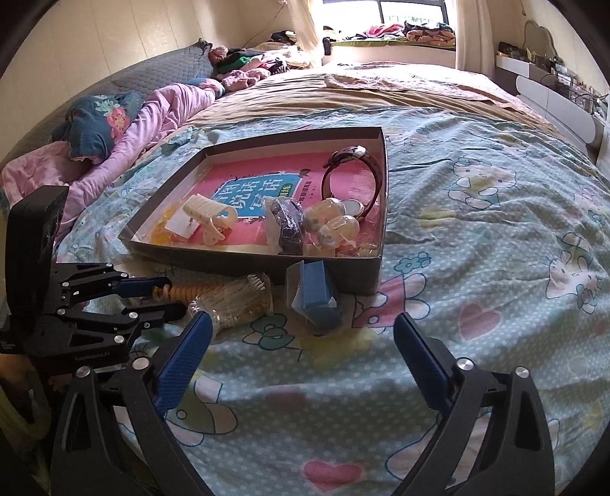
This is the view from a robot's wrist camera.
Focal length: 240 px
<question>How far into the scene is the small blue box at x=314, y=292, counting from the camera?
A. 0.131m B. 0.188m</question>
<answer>A</answer>
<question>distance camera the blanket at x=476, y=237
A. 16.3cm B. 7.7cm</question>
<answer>A</answer>
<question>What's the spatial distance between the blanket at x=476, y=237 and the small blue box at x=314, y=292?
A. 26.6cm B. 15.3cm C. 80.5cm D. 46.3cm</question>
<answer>B</answer>
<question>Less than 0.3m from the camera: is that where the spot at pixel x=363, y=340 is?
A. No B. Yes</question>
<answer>B</answer>
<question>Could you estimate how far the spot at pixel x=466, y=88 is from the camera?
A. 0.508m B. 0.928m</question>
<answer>A</answer>
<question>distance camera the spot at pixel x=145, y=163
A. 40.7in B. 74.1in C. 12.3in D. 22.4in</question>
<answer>D</answer>
